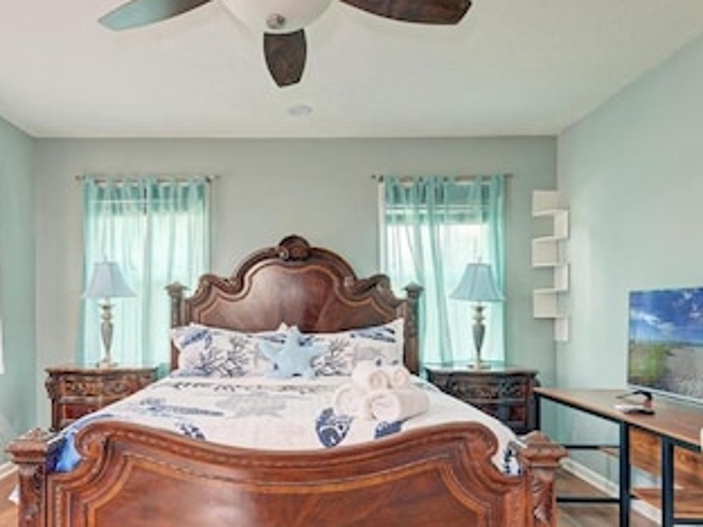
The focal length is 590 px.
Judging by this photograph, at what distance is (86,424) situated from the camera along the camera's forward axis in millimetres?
2118

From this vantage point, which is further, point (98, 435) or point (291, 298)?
point (291, 298)

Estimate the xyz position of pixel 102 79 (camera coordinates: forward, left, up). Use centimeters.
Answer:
(351, 152, 110)

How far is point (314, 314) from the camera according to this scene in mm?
4455

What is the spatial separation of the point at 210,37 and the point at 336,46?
659mm

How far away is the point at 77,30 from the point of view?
9.55 feet

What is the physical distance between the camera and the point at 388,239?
4725 mm

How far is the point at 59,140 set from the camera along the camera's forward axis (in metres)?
4.62

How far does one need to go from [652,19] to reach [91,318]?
4041 mm

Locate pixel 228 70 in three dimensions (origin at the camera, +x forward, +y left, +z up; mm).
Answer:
(3459, 734, 1099)

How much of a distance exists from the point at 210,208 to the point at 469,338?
2.27 metres

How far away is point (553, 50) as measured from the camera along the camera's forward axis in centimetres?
347

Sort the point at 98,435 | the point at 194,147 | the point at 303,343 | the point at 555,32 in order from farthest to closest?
1. the point at 194,147
2. the point at 303,343
3. the point at 555,32
4. the point at 98,435

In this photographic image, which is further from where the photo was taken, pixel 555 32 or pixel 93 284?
pixel 93 284

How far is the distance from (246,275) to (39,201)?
5.94 feet

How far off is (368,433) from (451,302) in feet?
8.54

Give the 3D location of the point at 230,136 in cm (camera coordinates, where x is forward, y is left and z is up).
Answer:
(467, 98, 99)

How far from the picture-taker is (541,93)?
411cm

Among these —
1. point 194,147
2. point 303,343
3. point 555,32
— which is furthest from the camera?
point 194,147

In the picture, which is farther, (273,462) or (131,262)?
(131,262)

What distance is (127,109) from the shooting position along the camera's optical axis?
13.2 ft

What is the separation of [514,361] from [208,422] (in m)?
3.18

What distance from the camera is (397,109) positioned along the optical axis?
13.9ft
